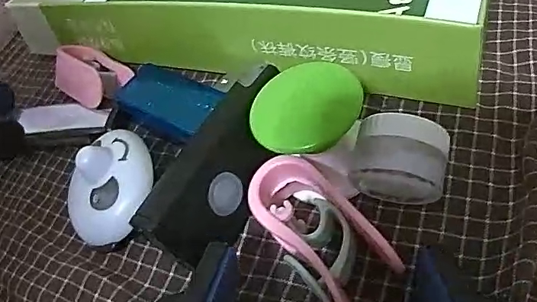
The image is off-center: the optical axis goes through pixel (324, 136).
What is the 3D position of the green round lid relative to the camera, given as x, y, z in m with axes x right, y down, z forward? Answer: (-0.004, -0.008, 0.130)
